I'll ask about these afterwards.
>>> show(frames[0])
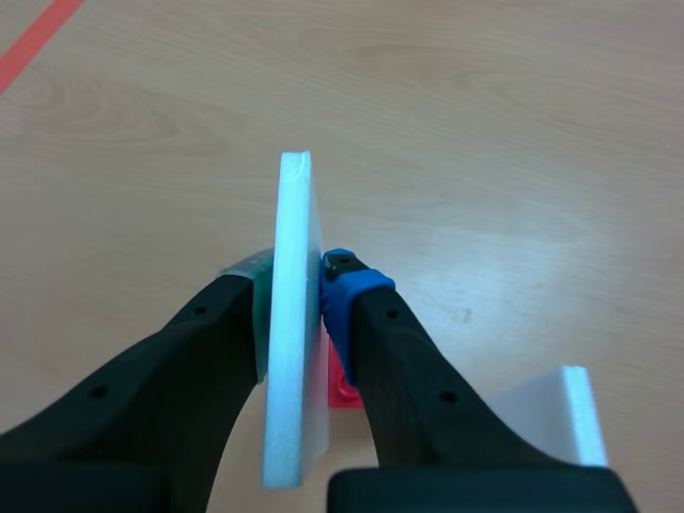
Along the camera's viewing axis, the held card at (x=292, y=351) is 86 mm out.
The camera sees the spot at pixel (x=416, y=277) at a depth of 218 mm.
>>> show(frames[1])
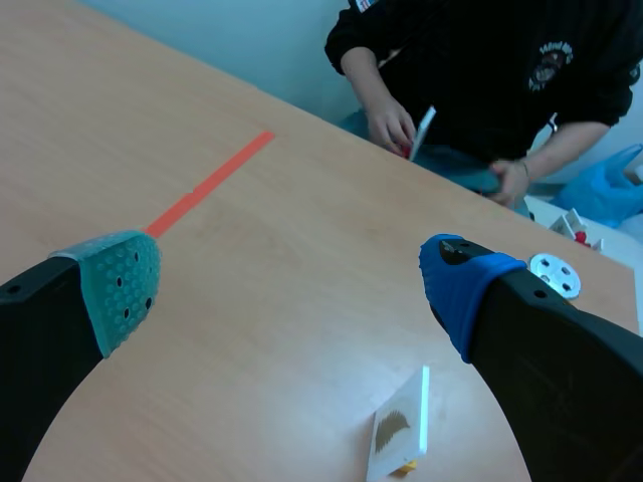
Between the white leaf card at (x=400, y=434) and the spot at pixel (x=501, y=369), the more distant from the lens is the white leaf card at (x=400, y=434).
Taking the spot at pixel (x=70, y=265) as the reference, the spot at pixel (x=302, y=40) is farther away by 957 mm.
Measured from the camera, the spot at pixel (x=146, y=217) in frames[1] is 471 mm away.
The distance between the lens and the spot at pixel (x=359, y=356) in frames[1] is 417 mm.
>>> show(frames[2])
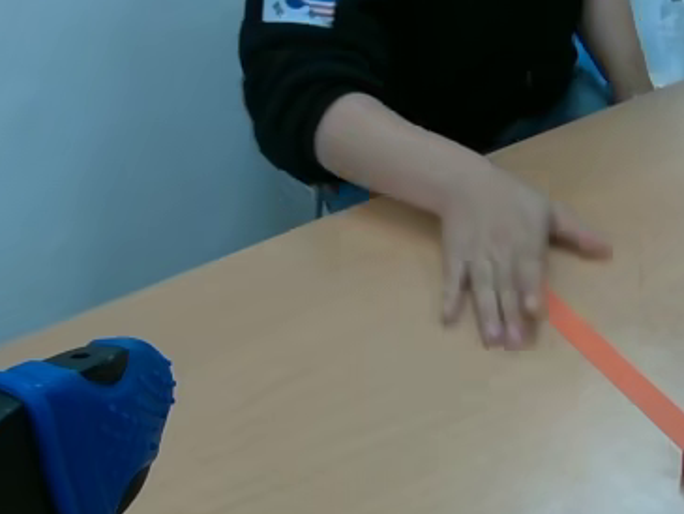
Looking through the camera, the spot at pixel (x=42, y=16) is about 904 mm away.
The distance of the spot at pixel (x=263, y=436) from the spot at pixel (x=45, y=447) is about 403 mm.
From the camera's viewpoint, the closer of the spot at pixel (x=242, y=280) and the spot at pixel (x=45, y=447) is the spot at pixel (x=45, y=447).
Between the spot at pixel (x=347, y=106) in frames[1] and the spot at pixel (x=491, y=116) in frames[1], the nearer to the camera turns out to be the spot at pixel (x=491, y=116) in frames[1].
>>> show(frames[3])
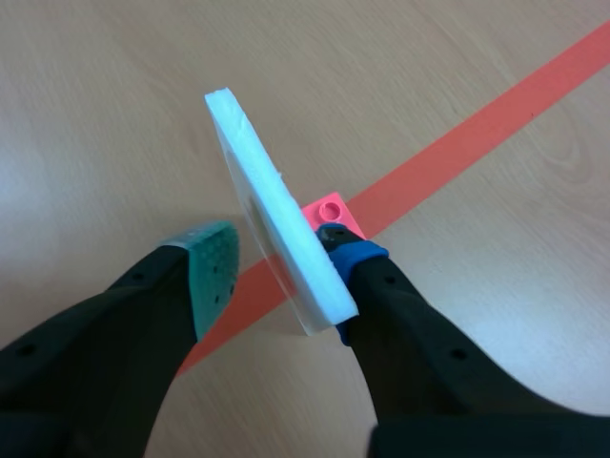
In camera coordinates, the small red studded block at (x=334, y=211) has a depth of 168 mm.
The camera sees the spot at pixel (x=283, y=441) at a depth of 141 mm.
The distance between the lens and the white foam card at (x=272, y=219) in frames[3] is 79 mm.
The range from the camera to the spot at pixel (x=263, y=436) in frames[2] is 481 mm.
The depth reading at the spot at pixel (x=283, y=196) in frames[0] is 97 mm.
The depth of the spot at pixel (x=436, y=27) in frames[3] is 201 mm.
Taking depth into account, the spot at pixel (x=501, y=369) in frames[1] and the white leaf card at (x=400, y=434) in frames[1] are 250 mm apart.
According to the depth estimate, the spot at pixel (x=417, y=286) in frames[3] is 160 mm from the camera.
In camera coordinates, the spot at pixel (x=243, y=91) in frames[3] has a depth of 186 mm.
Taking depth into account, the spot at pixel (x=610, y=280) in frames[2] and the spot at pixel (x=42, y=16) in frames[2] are 716 mm apart.
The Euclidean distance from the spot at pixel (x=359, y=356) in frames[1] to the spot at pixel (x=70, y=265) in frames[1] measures 361 mm.
